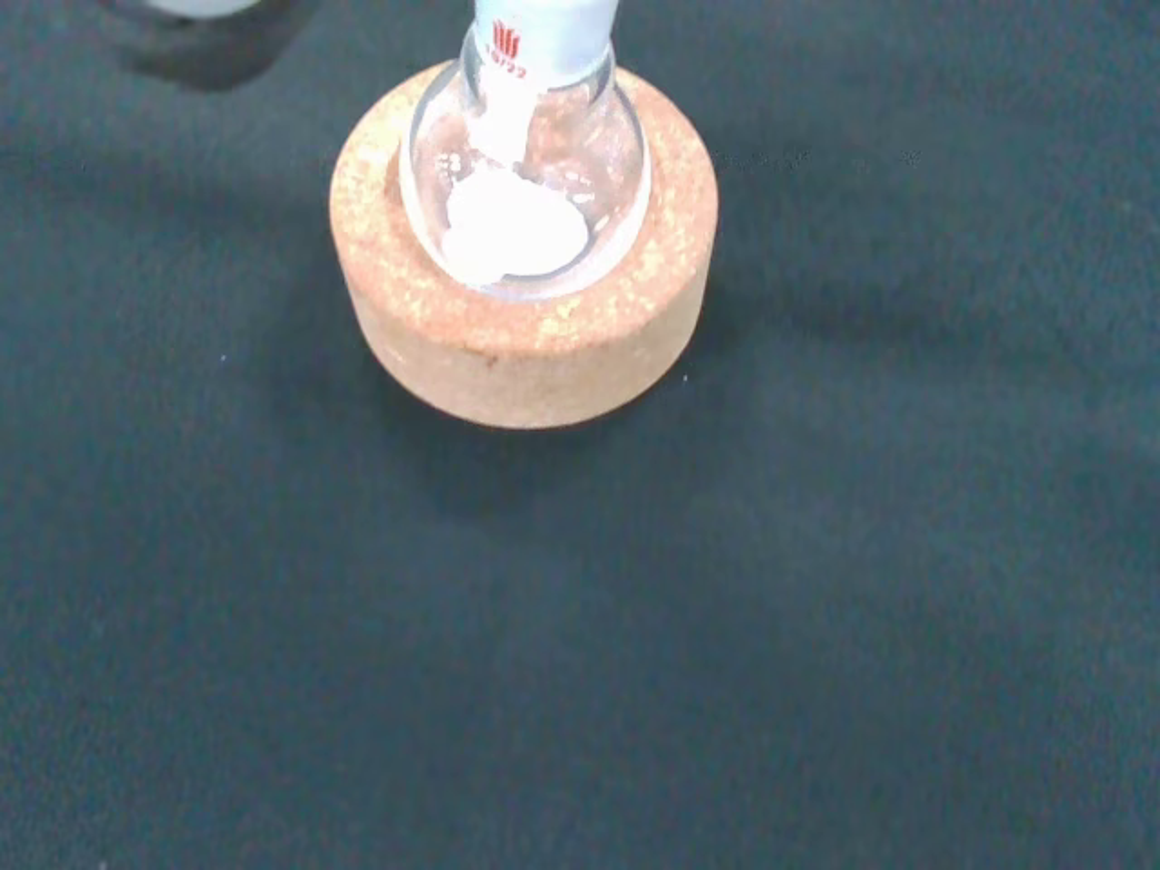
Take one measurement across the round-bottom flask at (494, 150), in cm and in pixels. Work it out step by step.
True span ≈ 4.8 cm
Opposite edges: (401, 150), (646, 150)
Span in the image = 646 − 401 = 245 px
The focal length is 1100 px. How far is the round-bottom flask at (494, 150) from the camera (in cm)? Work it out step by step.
Depth = focal length × true span ÷ span in the image = 1100 × 4.8 ÷ 245 = 21.6 cm
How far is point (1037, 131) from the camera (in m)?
0.277
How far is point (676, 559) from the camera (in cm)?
22.2
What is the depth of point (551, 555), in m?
0.221
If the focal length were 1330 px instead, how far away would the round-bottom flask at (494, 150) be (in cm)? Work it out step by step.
Depth = focal length × true span ÷ span in the image = 1330 × 4.8 ÷ 245 = 26.1 cm
